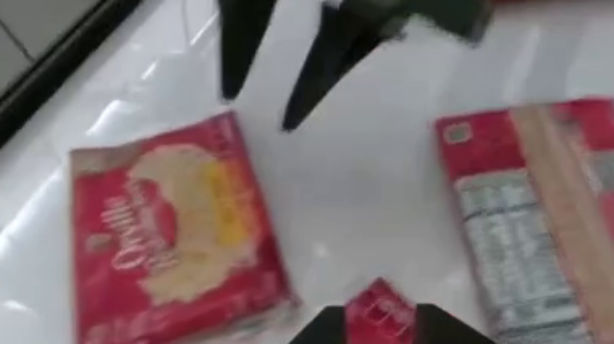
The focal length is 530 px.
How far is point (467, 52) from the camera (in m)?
0.359
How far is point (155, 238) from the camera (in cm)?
28.3
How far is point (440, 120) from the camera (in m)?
0.305
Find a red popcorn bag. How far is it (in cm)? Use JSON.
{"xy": [181, 273], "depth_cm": 26.8}
